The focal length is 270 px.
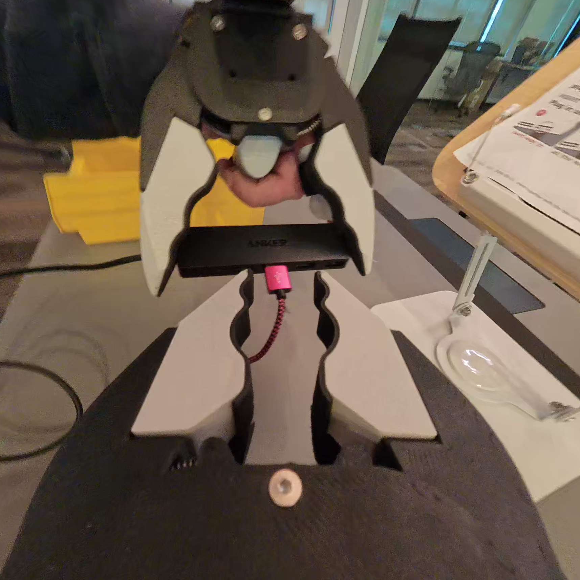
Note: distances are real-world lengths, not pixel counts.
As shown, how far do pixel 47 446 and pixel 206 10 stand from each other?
1.016 ft

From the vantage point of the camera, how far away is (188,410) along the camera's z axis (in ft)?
0.214

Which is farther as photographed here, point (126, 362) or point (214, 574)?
point (126, 362)

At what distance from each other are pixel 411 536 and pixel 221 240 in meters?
0.157

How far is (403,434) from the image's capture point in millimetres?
62

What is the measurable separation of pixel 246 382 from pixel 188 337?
28 millimetres

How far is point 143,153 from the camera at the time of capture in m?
0.138

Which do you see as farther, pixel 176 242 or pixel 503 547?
pixel 176 242

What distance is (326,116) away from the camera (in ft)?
0.520

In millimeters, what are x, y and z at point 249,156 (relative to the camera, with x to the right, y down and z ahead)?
(-26, -83, 175)

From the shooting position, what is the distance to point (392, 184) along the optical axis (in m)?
0.684

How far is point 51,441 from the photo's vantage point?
0.698 feet

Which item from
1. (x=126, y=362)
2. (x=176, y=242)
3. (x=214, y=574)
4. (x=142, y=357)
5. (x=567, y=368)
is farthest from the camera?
(x=567, y=368)

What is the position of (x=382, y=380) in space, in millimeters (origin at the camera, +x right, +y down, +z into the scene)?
(25, 25, 75)

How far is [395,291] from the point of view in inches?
15.71

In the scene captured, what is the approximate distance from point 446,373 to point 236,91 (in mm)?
316

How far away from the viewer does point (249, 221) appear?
44.8 cm
